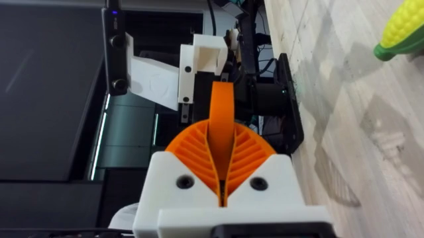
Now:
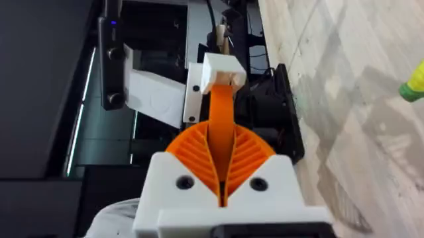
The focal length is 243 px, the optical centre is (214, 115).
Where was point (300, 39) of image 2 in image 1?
[299, 26]
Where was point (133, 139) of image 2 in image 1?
[153, 145]
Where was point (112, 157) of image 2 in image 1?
[133, 162]
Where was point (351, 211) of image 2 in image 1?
[342, 187]
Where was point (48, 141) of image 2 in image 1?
[72, 146]
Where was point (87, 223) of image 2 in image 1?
[106, 223]
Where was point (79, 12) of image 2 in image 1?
[101, 23]
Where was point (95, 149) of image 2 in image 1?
[117, 155]
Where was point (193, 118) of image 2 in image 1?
[187, 99]
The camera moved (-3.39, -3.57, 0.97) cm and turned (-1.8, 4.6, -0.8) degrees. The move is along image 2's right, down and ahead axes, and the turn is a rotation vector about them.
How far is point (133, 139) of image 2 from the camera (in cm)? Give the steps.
In image 1: (153, 145)
Lens distortion: small
With the camera's turn undone = (153, 145) rotated by (1.8, -4.6, 0.8) degrees = (132, 137)
Shift in y = 137 − 139 = -2 px, too small to triangulate
Depth by eye ≈ 403.5 cm
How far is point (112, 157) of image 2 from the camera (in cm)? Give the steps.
In image 1: (133, 162)
Lens distortion: small
With the camera's turn undone = (133, 162) rotated by (1.8, -4.6, 0.8) degrees = (111, 154)
Shift in y = 154 − 157 = -3 px, too small to triangulate
Depth by eye ≈ 389.4 cm
